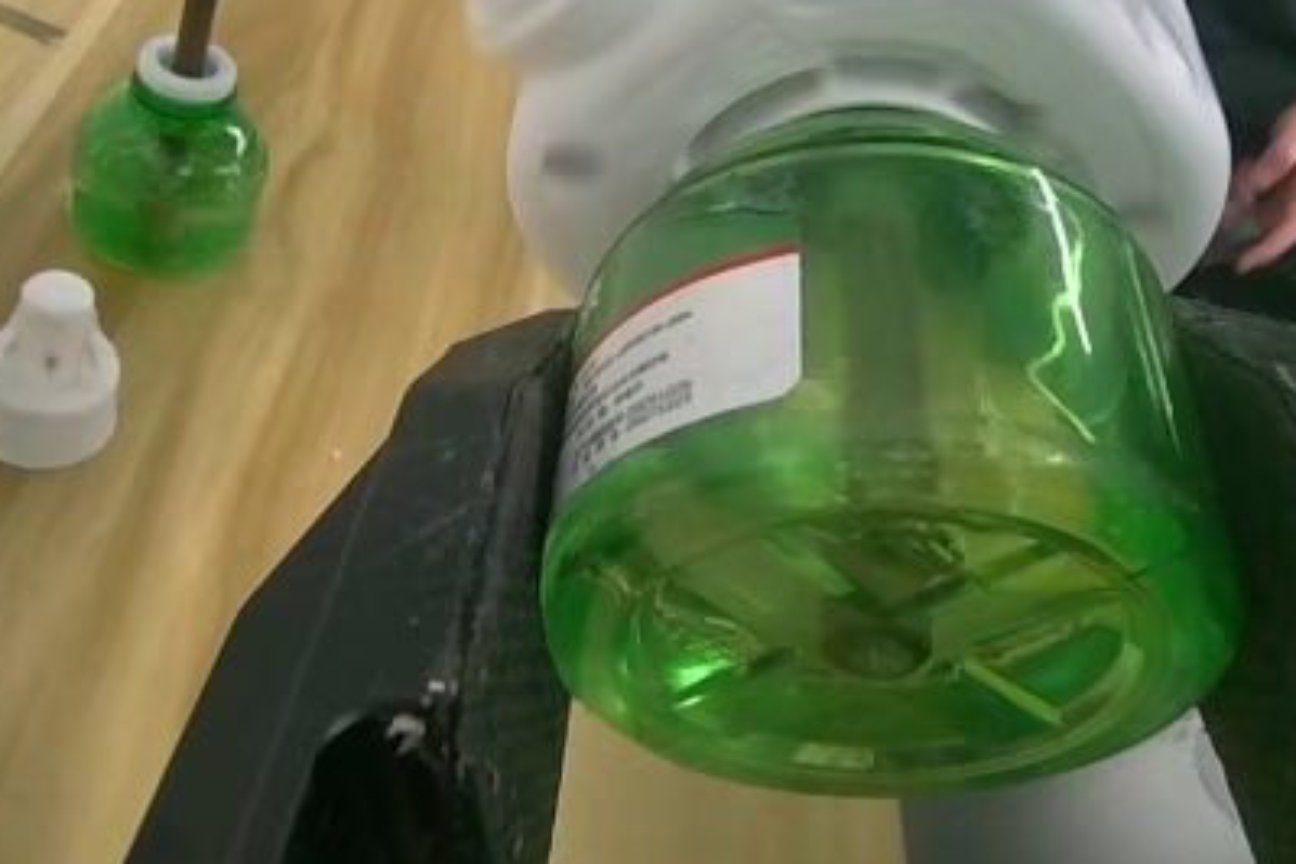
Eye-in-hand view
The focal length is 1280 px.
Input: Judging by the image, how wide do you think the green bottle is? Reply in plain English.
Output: Close to 1.5 in.
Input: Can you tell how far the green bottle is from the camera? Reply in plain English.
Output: I'd estimate 2.5 in.
